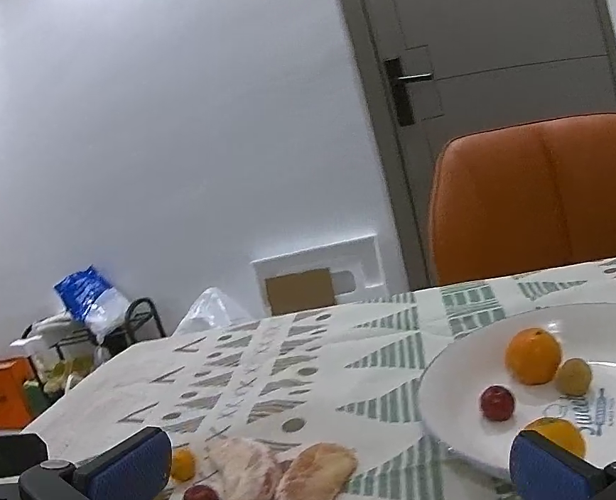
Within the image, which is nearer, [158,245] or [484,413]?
[484,413]

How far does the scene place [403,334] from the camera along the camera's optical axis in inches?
19.92

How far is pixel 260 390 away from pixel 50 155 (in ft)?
6.405

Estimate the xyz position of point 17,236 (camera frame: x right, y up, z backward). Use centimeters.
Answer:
(-132.9, 8.9, -217.1)

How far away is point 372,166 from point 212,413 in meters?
1.441

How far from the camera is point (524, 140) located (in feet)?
2.744

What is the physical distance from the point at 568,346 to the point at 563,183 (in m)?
0.534

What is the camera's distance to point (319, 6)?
1.683 m

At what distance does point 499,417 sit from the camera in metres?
0.321

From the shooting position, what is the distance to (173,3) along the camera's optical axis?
1774 millimetres

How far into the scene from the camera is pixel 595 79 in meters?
1.538

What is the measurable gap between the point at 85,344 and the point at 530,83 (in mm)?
1964

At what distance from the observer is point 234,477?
1.098ft

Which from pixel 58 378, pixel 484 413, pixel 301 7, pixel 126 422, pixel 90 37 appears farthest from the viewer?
pixel 58 378

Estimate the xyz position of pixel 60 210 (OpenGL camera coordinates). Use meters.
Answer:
(-1.056, 0.187, -2.089)

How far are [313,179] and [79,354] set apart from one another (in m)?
1.220

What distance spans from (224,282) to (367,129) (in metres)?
0.779

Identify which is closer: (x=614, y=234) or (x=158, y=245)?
(x=614, y=234)

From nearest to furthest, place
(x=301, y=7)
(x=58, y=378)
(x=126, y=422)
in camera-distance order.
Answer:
(x=126, y=422), (x=301, y=7), (x=58, y=378)

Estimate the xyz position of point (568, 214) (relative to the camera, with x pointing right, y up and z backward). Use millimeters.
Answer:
(430, 67, -808)

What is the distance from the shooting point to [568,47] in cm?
153.2

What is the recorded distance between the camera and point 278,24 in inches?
68.02
